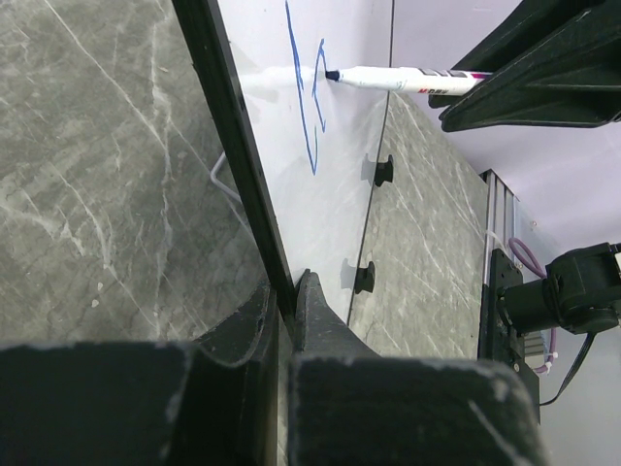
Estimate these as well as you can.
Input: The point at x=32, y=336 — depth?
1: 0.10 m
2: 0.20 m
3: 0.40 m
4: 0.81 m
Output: 2
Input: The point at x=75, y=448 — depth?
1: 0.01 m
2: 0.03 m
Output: 2
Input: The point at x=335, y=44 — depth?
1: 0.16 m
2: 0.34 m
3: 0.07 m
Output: 1
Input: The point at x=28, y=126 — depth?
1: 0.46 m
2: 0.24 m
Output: 2
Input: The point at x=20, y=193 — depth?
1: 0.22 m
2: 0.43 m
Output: 1
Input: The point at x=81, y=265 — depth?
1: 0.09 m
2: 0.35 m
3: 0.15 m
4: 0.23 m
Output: 4
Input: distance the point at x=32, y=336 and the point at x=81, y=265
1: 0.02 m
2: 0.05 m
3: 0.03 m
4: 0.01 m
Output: 2
